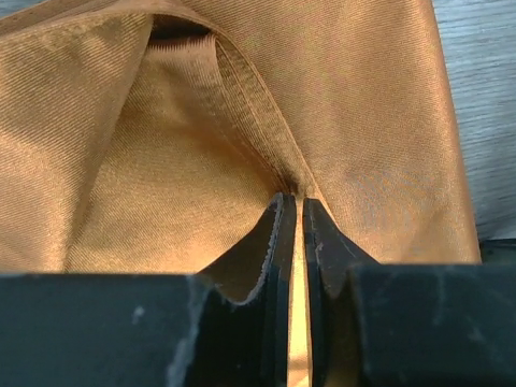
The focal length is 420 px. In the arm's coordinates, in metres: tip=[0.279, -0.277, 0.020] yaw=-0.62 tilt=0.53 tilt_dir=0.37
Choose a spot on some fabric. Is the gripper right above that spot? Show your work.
Fabric: at (260, 61)
Going straight down, the gripper lands at: (293, 201)
Error right in the picture ~ -0.010 m
Error up in the picture ~ 0.050 m
Picture right, in the arm's axes = (cos(yaw), sin(yaw)) = (cos(-0.62), sin(-0.62)) = (0.814, -0.581)
Picture up, in the arm's axes = (-sin(yaw), cos(yaw)) = (0.581, 0.814)
Move = error right * picture right + error up * picture up = -0.010 * (0.814, -0.581) + 0.050 * (0.581, 0.814) = (0.021, 0.047) m
Goal = tip + move = (0.279, -0.277) + (0.021, 0.047) = (0.300, -0.230) m
Distance to move = sqrt(0.021**2 + 0.047**2) = 0.051 m
Lined up (within 0.02 m)? 0.051 >= 0.02, so no
